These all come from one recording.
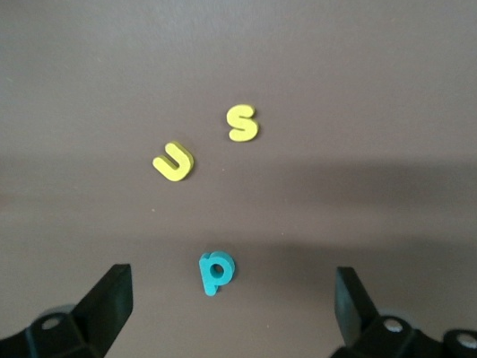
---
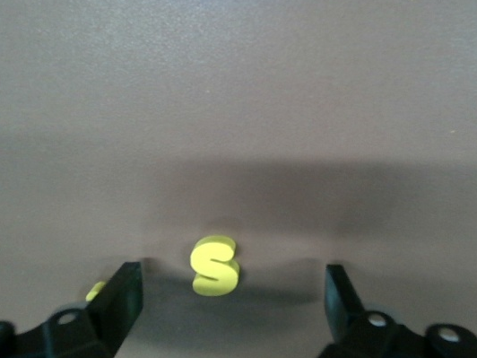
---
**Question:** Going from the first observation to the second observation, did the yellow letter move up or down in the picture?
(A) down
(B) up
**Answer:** A

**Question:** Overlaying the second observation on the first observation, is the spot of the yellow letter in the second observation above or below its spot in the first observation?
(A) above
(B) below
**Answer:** B

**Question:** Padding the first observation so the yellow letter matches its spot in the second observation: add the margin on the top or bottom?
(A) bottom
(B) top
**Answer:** B

